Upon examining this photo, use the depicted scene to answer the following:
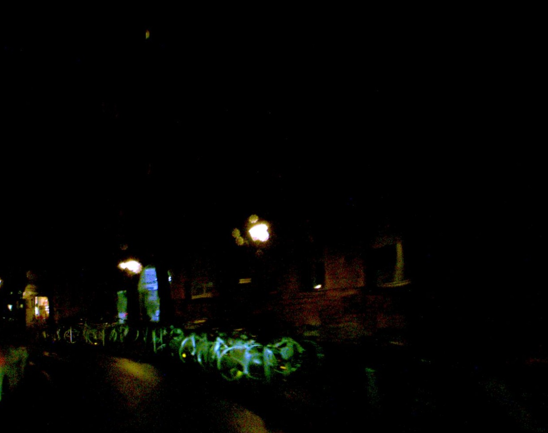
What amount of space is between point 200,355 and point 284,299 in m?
6.80

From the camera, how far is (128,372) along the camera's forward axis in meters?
9.40

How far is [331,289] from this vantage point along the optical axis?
14271 millimetres

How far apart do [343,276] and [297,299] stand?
2275mm

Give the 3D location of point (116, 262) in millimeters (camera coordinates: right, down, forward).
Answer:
(-9048, 2471, 24403)

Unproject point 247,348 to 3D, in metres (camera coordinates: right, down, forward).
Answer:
(-0.46, 2.49, 8.27)

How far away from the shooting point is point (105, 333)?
16.3m

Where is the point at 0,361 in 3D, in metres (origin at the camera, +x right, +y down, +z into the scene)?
(-3.89, 1.98, 5.42)

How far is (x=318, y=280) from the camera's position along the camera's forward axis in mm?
15143

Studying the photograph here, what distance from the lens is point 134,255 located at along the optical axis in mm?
22594

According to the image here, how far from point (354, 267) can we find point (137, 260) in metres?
13.4

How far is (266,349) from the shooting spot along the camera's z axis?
838cm

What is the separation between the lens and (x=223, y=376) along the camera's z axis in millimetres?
8440

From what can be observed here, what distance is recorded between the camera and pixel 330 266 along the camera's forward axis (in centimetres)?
1446

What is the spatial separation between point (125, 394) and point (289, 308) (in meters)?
9.22

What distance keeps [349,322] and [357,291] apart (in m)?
1.01

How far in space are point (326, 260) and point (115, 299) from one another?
589 inches

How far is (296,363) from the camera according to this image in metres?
8.84
